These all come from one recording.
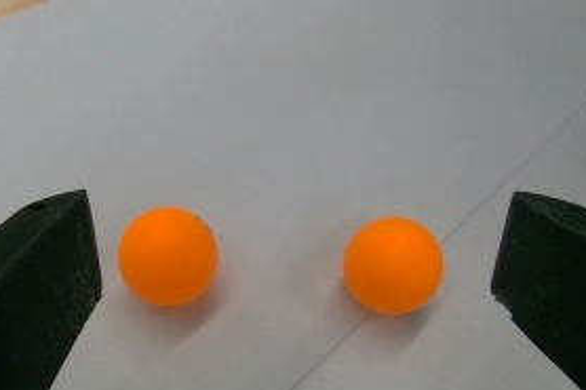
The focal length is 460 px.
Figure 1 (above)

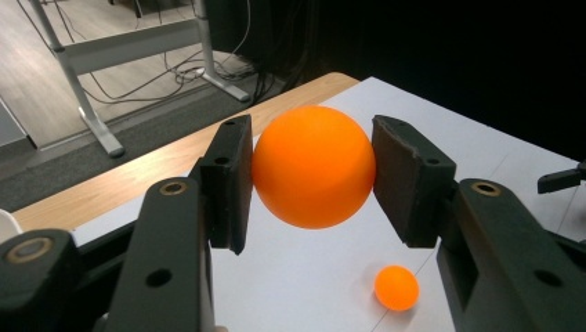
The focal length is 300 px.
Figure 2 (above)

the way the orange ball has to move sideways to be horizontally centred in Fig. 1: right.
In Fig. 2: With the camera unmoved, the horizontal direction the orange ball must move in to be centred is left.
